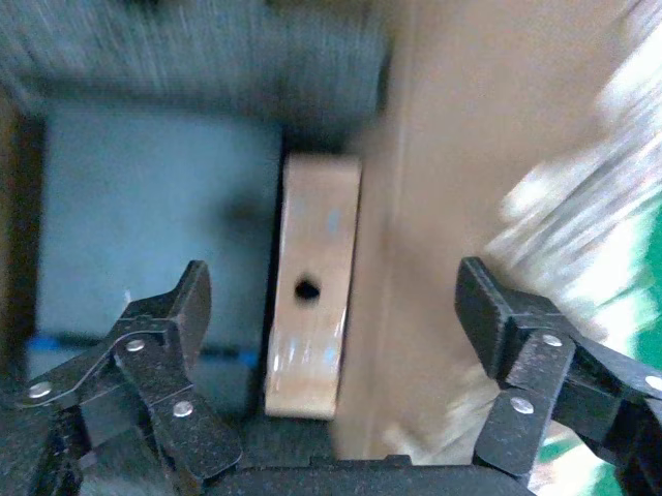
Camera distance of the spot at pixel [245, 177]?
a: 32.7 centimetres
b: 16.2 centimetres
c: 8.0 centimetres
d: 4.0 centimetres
a
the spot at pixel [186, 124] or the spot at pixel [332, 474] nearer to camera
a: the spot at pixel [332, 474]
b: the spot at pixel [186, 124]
a
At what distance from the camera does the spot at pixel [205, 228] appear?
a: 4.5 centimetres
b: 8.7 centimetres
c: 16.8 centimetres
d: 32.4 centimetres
d
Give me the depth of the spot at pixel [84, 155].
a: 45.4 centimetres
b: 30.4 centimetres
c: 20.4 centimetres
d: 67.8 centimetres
b
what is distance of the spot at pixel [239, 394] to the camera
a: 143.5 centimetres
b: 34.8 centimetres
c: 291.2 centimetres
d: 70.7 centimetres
b
